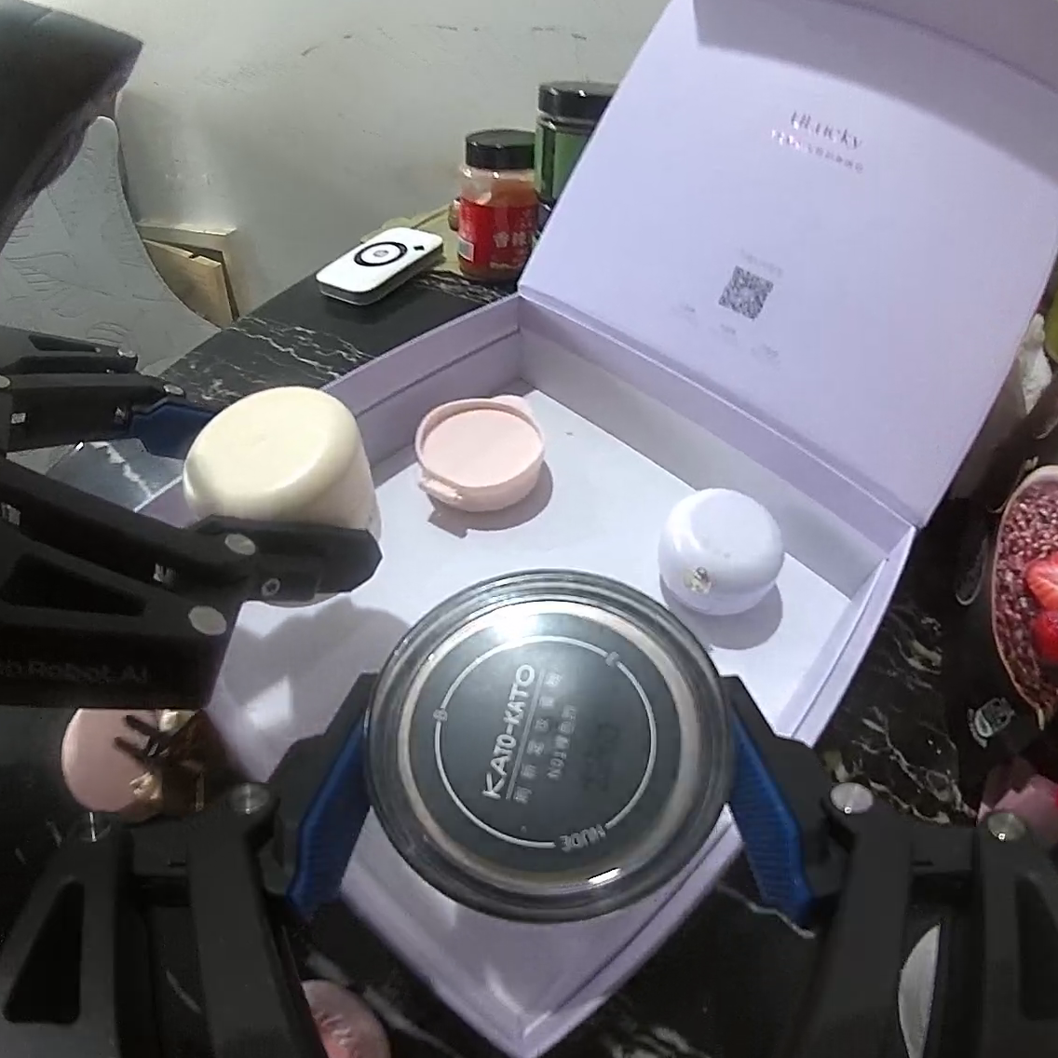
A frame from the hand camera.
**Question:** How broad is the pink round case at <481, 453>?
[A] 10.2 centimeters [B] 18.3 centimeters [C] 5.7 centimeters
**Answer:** C

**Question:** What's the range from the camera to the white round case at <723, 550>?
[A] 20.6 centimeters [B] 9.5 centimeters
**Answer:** A

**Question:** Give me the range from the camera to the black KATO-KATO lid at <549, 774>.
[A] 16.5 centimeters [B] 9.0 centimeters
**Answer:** B

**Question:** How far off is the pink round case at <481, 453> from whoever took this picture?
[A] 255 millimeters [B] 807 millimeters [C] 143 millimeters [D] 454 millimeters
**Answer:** A

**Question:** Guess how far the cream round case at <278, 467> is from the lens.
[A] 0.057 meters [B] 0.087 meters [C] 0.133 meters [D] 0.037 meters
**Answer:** C

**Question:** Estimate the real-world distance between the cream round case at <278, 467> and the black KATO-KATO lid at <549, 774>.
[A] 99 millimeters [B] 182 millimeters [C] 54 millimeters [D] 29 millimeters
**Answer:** A

